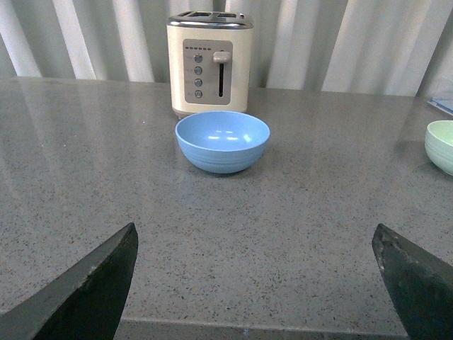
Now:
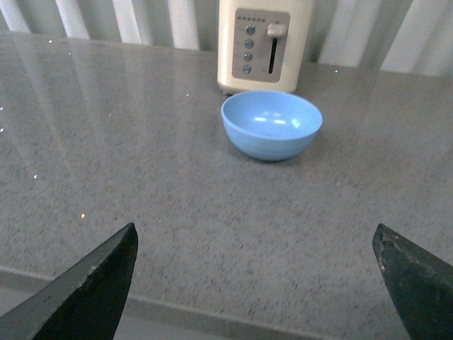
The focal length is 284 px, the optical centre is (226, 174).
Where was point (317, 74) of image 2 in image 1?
[266, 97]
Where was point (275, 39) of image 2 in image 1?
[222, 65]
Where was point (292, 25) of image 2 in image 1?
[235, 52]
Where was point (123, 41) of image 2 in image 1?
[77, 77]
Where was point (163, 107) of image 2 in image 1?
[120, 134]
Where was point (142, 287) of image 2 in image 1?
hidden
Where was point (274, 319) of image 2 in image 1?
[238, 317]
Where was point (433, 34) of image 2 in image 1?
[360, 58]
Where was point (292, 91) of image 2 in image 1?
[243, 111]
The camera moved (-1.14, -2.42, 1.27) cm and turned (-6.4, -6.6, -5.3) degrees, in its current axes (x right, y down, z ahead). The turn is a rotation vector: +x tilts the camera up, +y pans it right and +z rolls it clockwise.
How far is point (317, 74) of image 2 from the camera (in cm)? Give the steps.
Same point in image 1: (266, 97)
Lens distortion: small
Without the rotation = (266, 97) rotated by (6.4, 6.6, 5.3) degrees = (311, 65)
Disparity in y = 65 - 74 = -9 px, too small to triangulate
Depth by eye: about 66.5 cm
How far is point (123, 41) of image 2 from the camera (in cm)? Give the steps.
Same point in image 1: (77, 77)
Lens distortion: small
Without the rotation = (77, 77) rotated by (6.4, 6.6, 5.3) degrees = (121, 34)
Disparity in y = 34 - 41 = -7 px, too small to triangulate
Depth by eye: about 79.1 cm
